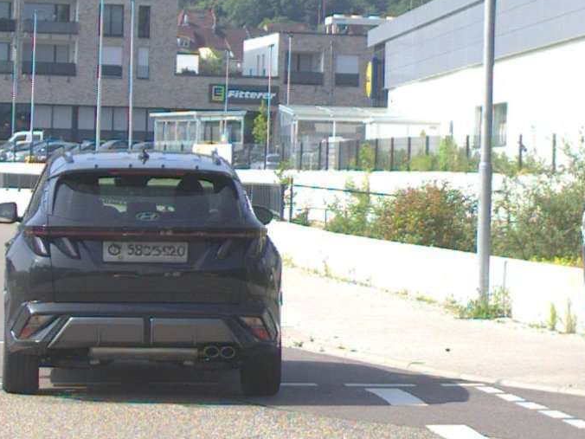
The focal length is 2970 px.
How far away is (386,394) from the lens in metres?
20.6

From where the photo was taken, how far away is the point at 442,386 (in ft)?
69.8

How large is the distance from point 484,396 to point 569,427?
2.49 m

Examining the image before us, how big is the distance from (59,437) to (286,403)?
9.57ft

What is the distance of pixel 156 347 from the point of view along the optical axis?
18709mm

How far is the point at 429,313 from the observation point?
29968 mm

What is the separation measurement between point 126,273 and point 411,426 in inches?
81.5

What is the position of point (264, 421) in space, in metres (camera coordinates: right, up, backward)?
(-0.17, -1.24, -18.33)

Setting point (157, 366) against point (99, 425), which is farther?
point (157, 366)

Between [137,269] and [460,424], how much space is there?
2.26 meters

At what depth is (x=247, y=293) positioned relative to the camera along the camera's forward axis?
18750mm

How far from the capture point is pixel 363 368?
22.9 metres

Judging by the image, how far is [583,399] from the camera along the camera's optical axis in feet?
66.9

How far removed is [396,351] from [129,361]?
6.20 metres

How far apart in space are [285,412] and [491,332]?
8.32 metres

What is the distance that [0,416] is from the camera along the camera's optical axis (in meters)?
18.1

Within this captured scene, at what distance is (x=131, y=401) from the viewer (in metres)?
19.6

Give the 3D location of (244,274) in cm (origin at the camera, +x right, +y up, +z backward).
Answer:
(-31, -35, -1890)

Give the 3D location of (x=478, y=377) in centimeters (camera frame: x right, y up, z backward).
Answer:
(140, -117, -2234)

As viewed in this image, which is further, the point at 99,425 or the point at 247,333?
the point at 247,333
